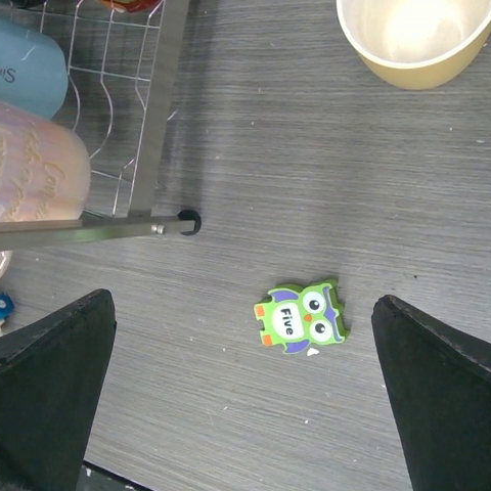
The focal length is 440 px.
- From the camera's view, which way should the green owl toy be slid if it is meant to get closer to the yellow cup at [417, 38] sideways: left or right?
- right
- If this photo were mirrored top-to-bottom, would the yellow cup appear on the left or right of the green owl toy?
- right
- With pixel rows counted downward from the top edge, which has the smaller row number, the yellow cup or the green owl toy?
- the yellow cup
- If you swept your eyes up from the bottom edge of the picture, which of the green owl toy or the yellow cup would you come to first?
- the green owl toy
